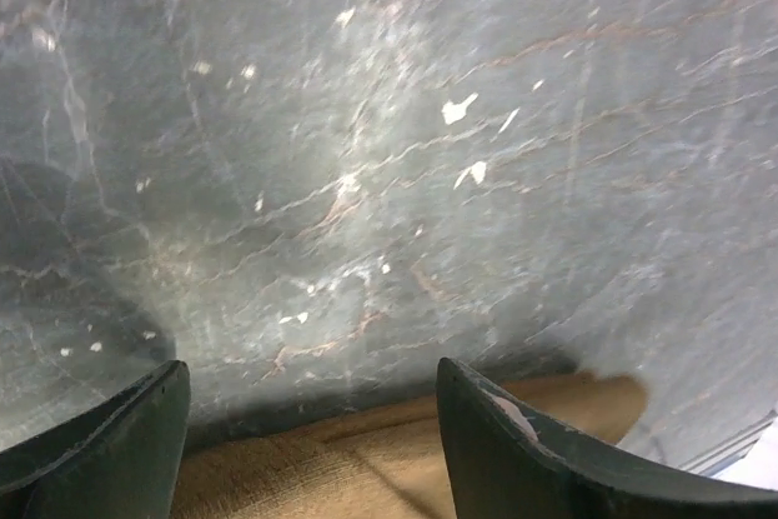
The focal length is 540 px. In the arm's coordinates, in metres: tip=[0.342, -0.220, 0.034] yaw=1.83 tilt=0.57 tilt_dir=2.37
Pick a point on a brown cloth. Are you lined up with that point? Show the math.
Brown cloth: at (299, 500)
Going straight down, the gripper lands at: (275, 326)
Error right in the image ≈ -0.005 m, ignoring height (the point only appears right of the landing spot because of the viewpoint)
Error up in the image ≈ -0.057 m
Image right, in the arm's axes = (cos(yaw), sin(yaw)) = (cos(1.83), sin(1.83)) = (-0.256, 0.967)
Image up, in the arm's axes = (-sin(yaw), cos(yaw)) = (-0.967, -0.256)
Move = error right × image right + error up × image up = -0.005 × (-0.256, 0.967) + (-0.057) × (-0.967, -0.256) = (0.056, 0.010) m
Target = tip + move = (0.342, -0.220) + (0.056, 0.010) = (0.398, -0.210) m
Length of the move = √(0.056² + 0.010²) = 0.057 m
Lined up (within 0.02 m)? 0.057 ≥ 0.02, so no
